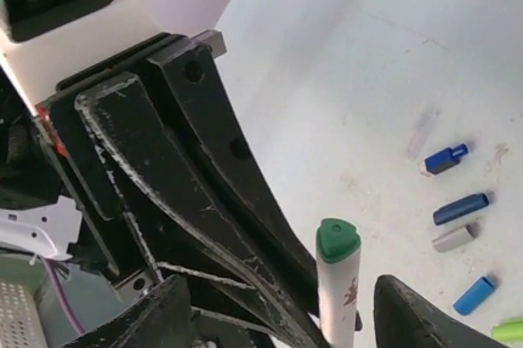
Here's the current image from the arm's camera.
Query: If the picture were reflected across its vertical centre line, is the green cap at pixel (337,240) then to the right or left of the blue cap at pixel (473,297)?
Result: right
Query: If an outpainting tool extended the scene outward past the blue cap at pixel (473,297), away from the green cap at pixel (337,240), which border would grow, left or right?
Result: right
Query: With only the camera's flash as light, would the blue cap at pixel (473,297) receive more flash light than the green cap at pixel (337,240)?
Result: no
